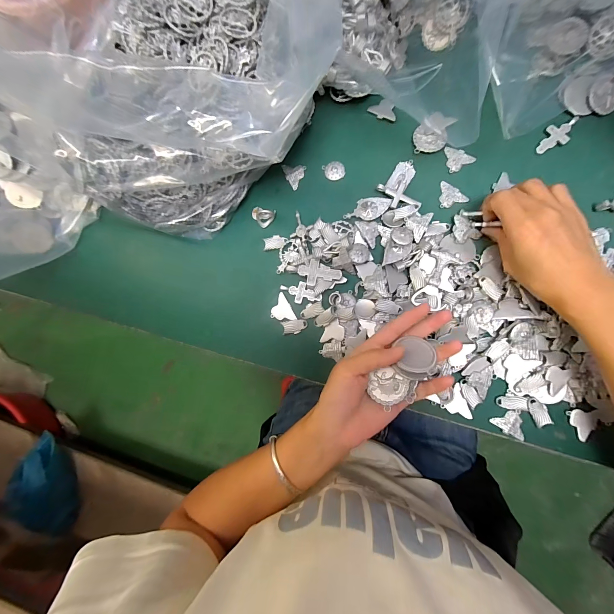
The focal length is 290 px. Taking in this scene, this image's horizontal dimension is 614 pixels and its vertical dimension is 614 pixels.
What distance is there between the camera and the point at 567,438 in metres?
0.30

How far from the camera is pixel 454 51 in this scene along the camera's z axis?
336mm

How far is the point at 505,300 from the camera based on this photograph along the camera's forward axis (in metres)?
0.31

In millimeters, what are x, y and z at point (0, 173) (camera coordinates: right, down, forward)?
(-354, -155, 337)

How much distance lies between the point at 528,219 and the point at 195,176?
0.32 metres

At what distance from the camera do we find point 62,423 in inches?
44.41

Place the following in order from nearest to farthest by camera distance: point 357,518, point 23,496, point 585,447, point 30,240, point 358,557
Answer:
point 358,557 → point 357,518 → point 585,447 → point 30,240 → point 23,496

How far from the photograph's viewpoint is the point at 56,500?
0.83 meters

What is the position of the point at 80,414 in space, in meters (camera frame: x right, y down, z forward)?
(-0.882, 0.419, 1.135)

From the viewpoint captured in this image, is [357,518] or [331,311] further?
[331,311]

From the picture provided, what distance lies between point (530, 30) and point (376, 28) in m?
0.17

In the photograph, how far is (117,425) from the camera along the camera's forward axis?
3.635 feet

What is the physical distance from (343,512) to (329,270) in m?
0.23

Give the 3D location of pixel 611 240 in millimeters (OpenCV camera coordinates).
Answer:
(319, -70, 305)

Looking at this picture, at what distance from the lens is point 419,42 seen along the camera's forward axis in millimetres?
344

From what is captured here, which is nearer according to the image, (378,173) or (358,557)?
(358,557)

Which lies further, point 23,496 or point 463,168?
point 23,496

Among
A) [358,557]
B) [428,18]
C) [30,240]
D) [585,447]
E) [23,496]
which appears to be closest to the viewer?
[358,557]

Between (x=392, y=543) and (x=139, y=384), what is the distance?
117.4cm

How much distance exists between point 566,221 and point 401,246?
0.453 feet

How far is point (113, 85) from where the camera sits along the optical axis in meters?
0.28

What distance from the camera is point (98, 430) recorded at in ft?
3.66

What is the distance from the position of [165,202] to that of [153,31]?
0.15m
